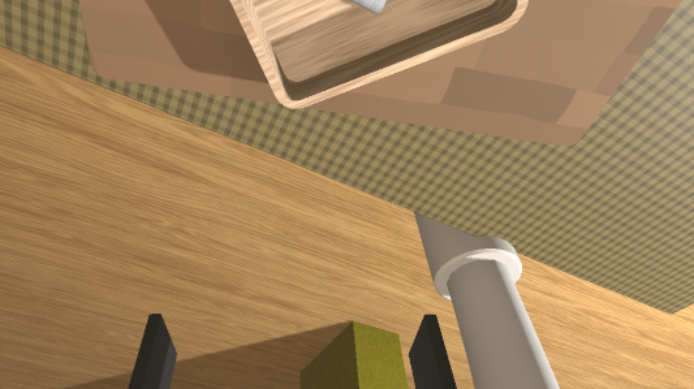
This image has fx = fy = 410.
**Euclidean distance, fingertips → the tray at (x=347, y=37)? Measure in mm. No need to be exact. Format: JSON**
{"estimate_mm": 236}

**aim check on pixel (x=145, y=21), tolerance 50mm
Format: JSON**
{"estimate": false}

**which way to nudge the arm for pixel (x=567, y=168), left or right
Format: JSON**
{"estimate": "right"}

